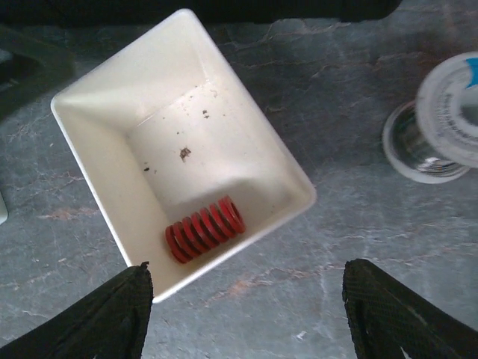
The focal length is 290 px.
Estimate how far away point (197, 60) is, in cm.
21.3
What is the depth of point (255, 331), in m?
0.211
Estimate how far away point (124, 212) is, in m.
0.182
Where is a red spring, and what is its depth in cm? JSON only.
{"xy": [206, 228], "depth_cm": 20.2}
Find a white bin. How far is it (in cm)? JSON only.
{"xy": [92, 161], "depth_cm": 18.3}
